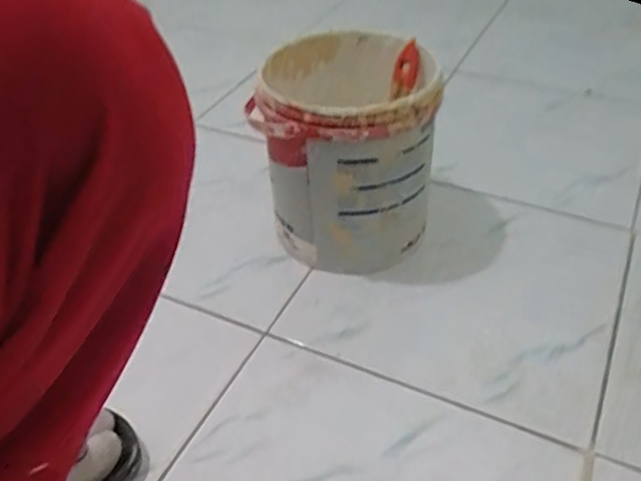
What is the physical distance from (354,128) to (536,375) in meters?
0.273

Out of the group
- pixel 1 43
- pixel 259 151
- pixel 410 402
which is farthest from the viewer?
pixel 259 151

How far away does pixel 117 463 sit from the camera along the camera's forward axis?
495 mm

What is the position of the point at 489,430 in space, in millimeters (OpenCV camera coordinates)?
(142, 159, 531)

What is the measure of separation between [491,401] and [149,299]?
1.204 ft

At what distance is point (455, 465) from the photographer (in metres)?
0.507

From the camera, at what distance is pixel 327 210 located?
0.613 meters

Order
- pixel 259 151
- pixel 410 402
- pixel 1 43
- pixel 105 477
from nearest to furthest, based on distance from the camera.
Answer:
1. pixel 1 43
2. pixel 105 477
3. pixel 410 402
4. pixel 259 151

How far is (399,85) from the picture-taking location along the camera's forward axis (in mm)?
661

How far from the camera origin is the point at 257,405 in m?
0.563

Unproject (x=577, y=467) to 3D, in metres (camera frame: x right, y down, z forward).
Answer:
(0.204, 0.179, 0.503)

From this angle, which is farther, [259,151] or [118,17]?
[259,151]

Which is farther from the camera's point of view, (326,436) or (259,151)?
(259,151)

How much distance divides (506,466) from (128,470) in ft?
0.969

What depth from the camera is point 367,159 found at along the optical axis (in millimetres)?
567

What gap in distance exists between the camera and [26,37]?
203 mm

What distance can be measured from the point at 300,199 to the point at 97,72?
0.420 metres

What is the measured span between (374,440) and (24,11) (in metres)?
0.423

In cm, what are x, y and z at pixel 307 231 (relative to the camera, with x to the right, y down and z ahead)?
(-1.3, -0.9, 64.8)

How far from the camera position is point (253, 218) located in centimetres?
70.9

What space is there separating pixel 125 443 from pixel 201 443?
63 mm

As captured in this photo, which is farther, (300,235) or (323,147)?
(300,235)

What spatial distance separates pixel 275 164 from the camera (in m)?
0.640
